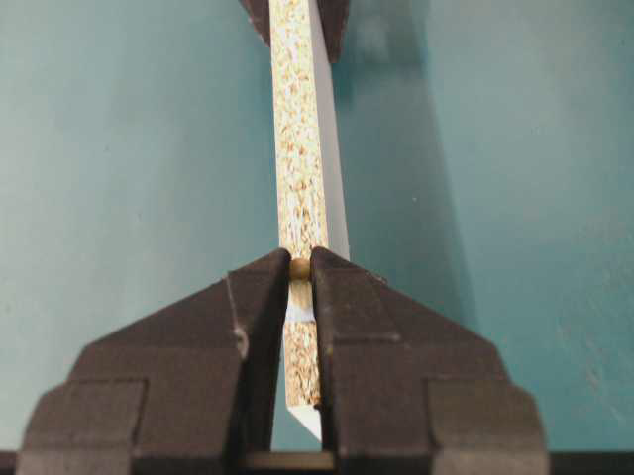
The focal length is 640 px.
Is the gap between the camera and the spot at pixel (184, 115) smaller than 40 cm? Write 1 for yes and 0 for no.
1
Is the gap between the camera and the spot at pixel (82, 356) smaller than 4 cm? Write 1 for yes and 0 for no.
0
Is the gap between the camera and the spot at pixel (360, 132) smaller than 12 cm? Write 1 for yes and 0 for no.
0
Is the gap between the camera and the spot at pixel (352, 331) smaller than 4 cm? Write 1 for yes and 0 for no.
0
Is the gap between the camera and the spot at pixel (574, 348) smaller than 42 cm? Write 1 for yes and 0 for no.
1
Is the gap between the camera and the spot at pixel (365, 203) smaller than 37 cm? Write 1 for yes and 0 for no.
1
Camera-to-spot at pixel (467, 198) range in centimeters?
25.0
